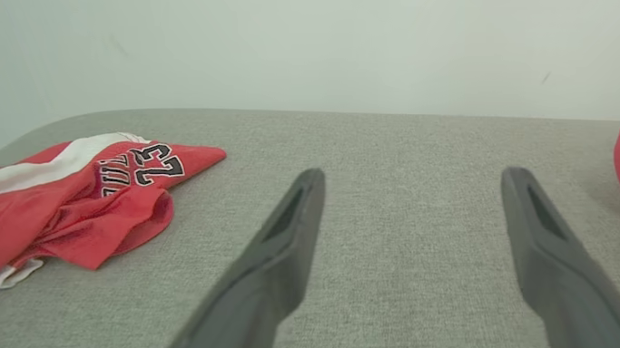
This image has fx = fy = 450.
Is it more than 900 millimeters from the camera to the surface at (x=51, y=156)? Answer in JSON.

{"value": false}

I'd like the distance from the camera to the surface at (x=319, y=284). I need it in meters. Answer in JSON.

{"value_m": 0.253}

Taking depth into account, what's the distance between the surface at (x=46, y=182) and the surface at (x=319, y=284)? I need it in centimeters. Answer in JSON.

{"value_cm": 21.4}

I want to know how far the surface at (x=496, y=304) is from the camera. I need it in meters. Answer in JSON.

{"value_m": 0.228}

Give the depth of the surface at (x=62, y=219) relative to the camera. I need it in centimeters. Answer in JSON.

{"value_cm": 28.7}

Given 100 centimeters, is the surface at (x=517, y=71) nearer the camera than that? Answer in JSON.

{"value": true}

